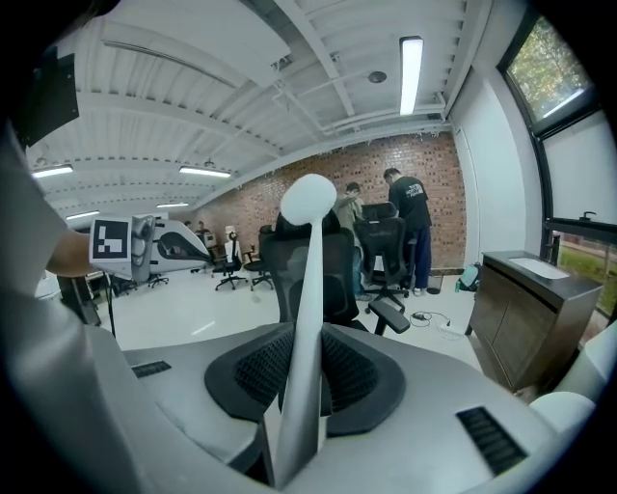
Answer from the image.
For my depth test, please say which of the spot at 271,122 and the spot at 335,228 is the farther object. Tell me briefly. Farther: the spot at 271,122
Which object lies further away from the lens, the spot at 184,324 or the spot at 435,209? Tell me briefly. Looks like the spot at 435,209.
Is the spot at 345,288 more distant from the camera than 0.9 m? yes
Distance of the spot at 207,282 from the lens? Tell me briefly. 4.76 m, roughly.
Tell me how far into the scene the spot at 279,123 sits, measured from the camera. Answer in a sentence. The spot at 279,123 sits about 3.20 m away.
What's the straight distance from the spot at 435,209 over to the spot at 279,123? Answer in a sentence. They're about 4.81 m apart.
